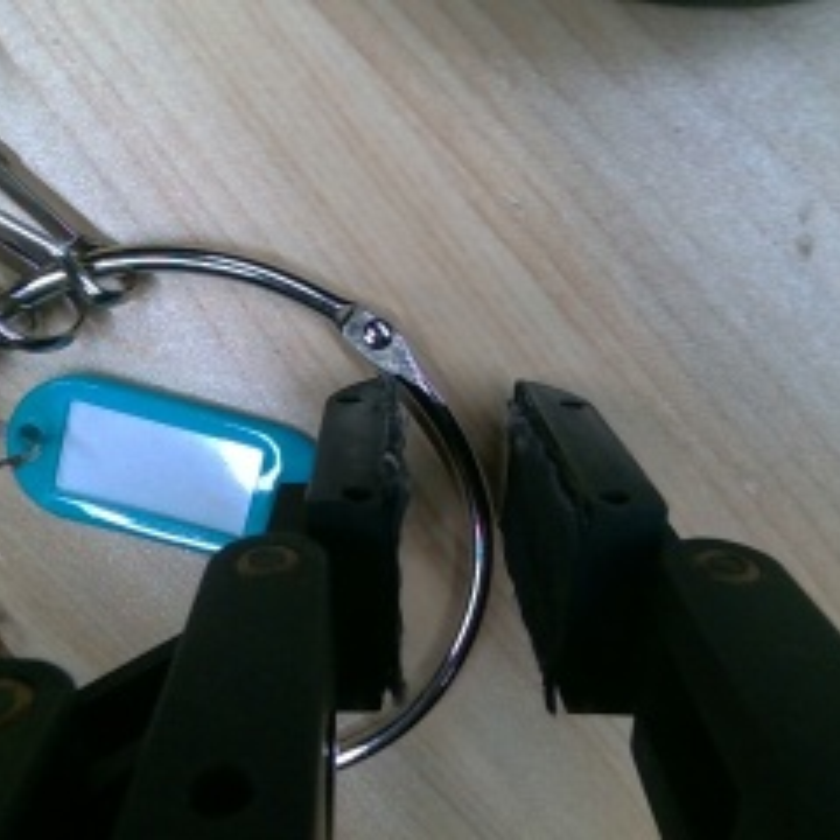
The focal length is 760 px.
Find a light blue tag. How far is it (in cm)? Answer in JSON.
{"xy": [152, 463], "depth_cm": 11.3}
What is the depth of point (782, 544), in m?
0.121
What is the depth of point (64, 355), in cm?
11.3
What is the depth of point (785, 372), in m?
0.113
